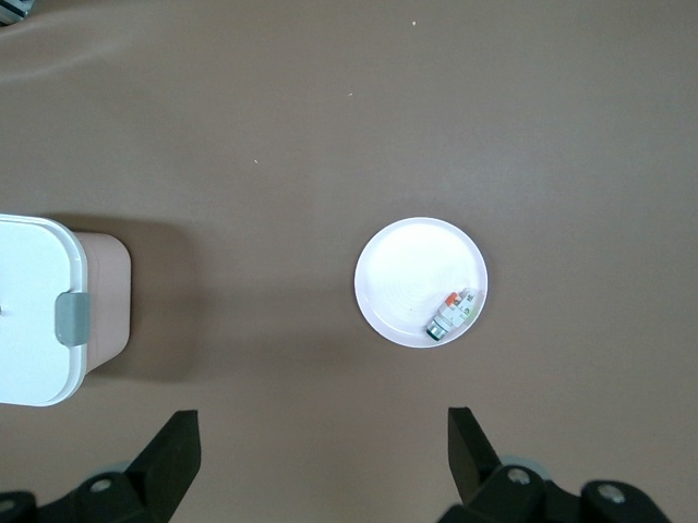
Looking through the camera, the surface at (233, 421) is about 26.0 inches away.
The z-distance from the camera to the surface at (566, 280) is 23.0 inches.
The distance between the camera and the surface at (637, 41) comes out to 21.6 inches.
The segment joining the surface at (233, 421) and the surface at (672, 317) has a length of 25.7 inches.
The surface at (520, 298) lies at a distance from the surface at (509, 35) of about 14.2 inches.
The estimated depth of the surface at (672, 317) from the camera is 22.5 inches.
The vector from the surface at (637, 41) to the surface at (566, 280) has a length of 12.8 inches.
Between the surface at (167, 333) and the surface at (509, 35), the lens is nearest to the surface at (509, 35).
